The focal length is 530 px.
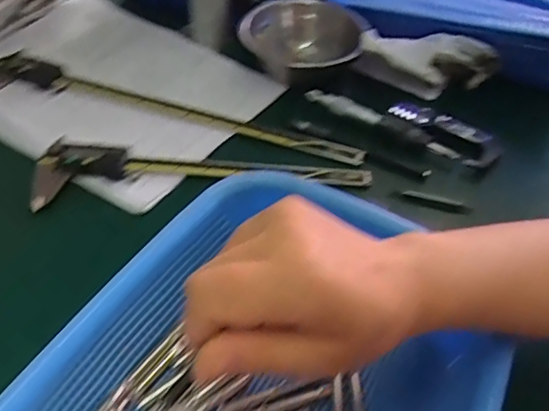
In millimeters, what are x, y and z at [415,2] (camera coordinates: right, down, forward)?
(141, -204, 535)

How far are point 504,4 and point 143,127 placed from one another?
0.35 m

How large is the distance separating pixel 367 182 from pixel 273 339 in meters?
0.28

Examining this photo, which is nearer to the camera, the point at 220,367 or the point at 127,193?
the point at 220,367

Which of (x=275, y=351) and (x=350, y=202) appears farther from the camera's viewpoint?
(x=350, y=202)

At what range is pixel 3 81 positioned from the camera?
52.1cm

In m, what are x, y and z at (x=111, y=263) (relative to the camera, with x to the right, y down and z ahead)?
(-0.160, 0.057, 0.525)

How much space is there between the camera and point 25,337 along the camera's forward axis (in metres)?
0.53

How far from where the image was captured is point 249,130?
49.5cm

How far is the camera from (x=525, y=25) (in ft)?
1.72

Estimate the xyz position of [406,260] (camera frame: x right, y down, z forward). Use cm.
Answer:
(6.0, 2.5, 24.2)

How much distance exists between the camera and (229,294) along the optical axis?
196mm

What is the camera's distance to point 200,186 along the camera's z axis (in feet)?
1.52

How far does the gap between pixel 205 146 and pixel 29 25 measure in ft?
0.90

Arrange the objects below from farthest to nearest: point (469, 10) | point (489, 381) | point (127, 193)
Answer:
point (469, 10)
point (127, 193)
point (489, 381)

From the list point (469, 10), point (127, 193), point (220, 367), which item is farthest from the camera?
point (469, 10)

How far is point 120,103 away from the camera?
51.6 centimetres

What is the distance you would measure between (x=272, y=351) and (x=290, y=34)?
0.44 metres

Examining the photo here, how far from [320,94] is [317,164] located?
0.256ft

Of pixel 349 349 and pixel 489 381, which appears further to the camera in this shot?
pixel 489 381

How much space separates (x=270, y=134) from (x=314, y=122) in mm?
45

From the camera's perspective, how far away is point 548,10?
46.5 cm

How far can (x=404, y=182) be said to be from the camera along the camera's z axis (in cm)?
46.8
